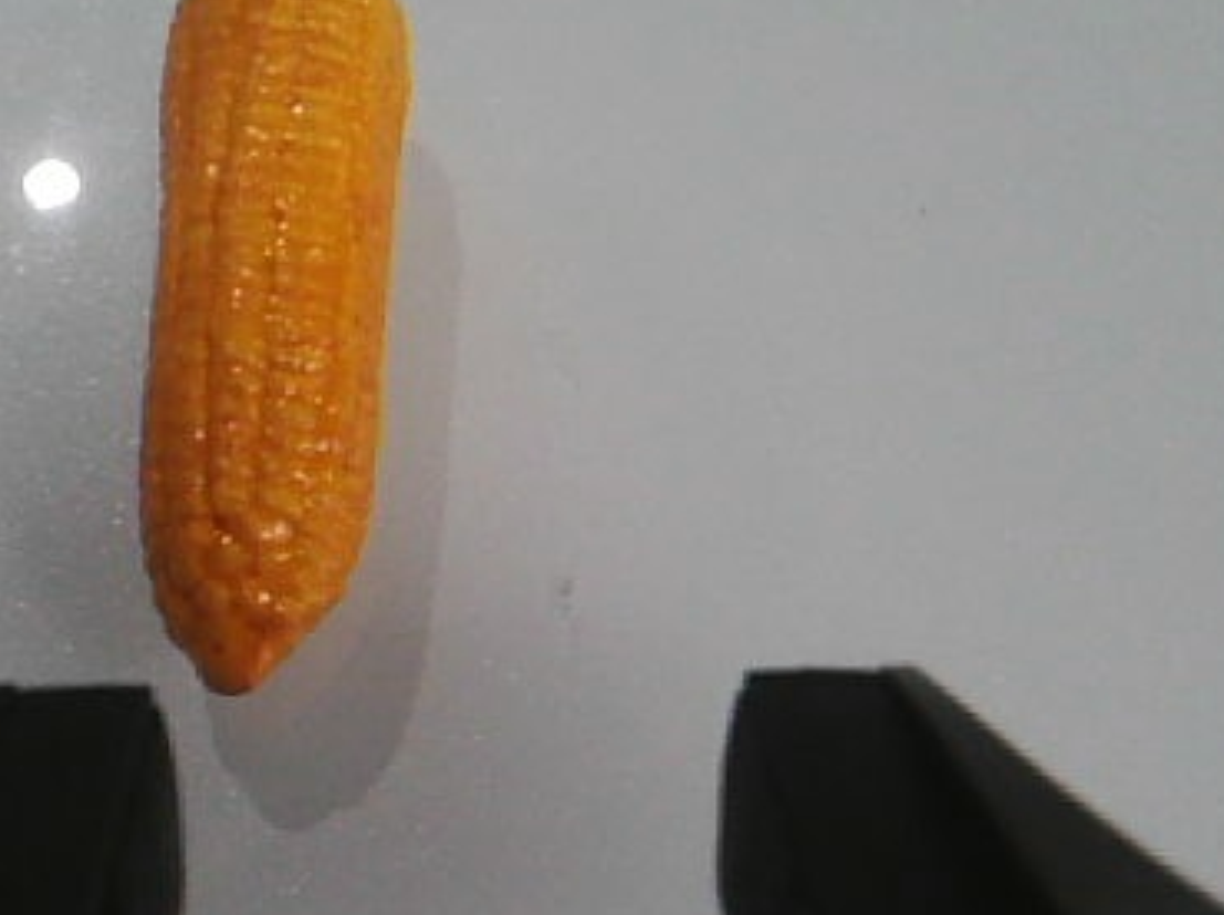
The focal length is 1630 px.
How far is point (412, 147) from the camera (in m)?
0.32
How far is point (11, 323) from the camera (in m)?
0.31
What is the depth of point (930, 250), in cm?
31.5
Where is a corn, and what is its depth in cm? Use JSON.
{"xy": [283, 71], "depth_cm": 27.9}
